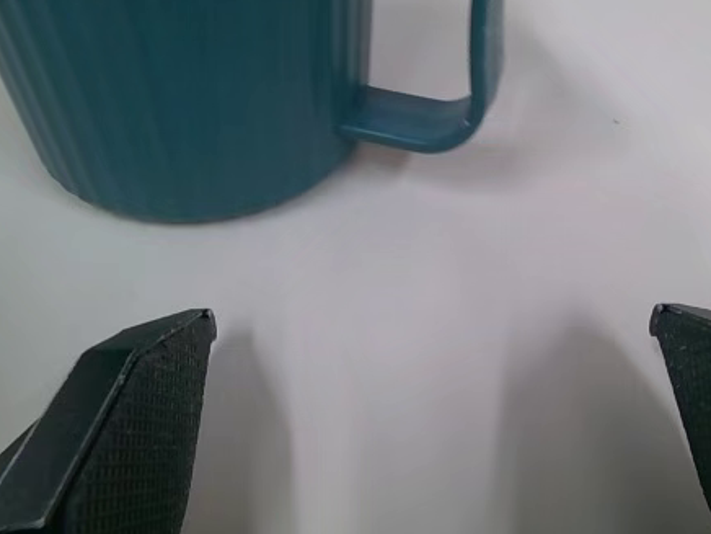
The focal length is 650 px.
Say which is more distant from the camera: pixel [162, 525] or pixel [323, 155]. pixel [323, 155]
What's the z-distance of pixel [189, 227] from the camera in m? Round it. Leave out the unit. 0.13
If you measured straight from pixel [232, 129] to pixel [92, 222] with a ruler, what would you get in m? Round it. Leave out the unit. 0.04
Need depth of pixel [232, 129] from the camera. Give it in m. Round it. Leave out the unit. 0.12
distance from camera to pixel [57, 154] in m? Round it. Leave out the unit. 0.13
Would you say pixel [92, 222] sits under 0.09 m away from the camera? no
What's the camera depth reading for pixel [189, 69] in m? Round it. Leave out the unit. 0.10
